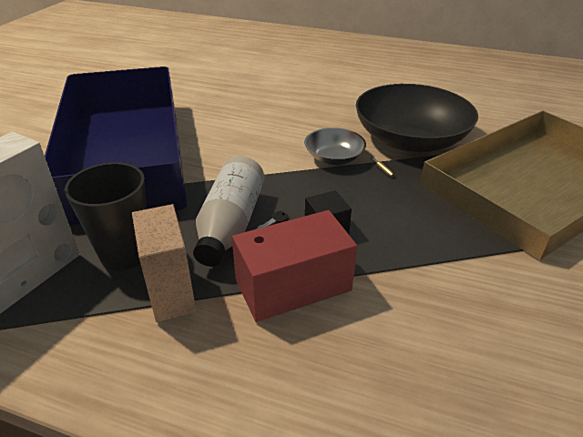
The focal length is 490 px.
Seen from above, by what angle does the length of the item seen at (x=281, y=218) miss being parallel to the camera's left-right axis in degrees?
43
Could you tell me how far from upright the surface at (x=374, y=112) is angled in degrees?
47
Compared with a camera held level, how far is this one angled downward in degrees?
39
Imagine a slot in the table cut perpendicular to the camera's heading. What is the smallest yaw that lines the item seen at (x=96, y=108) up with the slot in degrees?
76
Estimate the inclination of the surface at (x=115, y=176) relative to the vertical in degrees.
7
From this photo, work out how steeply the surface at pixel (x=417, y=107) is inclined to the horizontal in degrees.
42
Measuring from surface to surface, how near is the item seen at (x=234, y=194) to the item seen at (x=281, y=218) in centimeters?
1.3
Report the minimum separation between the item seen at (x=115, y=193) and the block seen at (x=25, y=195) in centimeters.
1.1
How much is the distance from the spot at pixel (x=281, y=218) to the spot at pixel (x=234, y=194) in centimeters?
7.4
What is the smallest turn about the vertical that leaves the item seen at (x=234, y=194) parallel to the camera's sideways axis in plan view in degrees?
80
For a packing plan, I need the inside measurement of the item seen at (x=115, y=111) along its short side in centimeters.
14.9
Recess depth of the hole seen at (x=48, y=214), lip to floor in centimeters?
1.4
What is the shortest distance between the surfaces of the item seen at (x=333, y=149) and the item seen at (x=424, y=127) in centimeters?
1.2
